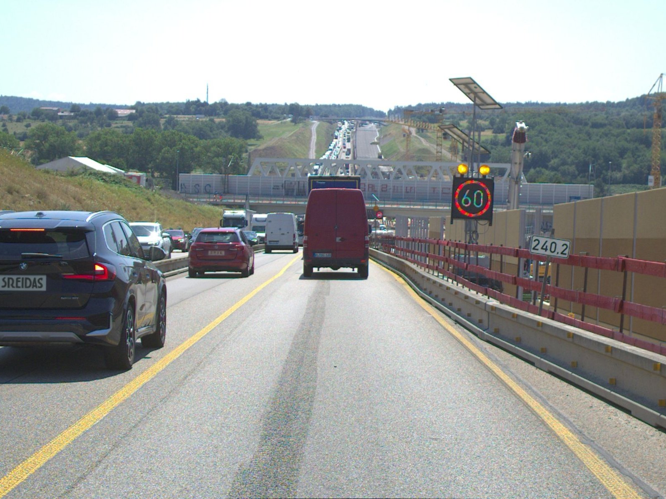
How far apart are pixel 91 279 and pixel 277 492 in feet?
18.7

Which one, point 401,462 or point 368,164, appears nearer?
point 401,462

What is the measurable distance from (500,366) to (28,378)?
5043mm

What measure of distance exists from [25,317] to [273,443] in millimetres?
4142

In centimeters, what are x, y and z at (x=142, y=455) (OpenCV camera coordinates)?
(-125, 134, 939)

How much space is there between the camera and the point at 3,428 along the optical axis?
34.5 ft

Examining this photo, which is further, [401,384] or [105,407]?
[401,384]

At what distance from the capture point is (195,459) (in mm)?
9233

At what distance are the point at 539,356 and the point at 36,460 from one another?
7.96 meters

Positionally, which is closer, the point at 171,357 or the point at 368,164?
the point at 171,357

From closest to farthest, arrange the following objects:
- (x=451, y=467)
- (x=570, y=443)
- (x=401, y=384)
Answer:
(x=451, y=467) → (x=570, y=443) → (x=401, y=384)

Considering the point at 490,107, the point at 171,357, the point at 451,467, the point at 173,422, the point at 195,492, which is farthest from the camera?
the point at 490,107

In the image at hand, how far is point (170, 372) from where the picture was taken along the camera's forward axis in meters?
14.5

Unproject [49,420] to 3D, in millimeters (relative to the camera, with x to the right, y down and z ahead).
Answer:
(-2170, 1299, 10951)

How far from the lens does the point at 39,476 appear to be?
859 cm

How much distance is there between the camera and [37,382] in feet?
44.2

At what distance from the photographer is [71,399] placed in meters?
12.2

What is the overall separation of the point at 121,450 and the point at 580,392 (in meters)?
5.14

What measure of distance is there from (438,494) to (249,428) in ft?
9.27

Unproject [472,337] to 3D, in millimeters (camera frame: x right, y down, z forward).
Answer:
(1922, 1202, 19614)

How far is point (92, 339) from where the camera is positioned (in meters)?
13.2

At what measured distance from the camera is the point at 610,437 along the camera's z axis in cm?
1032

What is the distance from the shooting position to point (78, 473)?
8.63m
